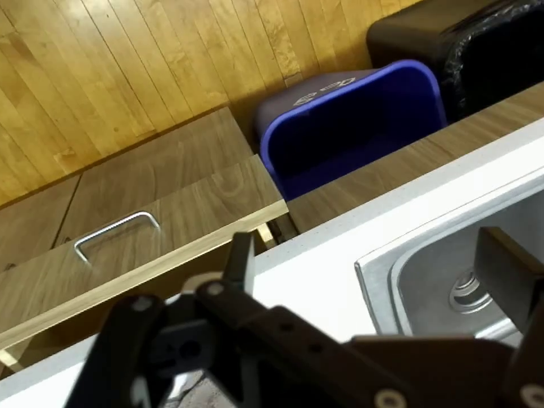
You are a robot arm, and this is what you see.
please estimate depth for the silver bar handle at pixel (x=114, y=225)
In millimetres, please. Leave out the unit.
556
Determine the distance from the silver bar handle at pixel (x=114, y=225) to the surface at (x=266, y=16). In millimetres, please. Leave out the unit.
841
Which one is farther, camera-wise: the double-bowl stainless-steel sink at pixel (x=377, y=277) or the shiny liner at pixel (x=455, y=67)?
shiny liner
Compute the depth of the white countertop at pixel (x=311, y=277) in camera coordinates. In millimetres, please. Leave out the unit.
513
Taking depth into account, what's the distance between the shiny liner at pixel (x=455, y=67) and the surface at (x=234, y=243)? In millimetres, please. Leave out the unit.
869
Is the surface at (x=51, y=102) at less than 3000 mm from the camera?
Yes
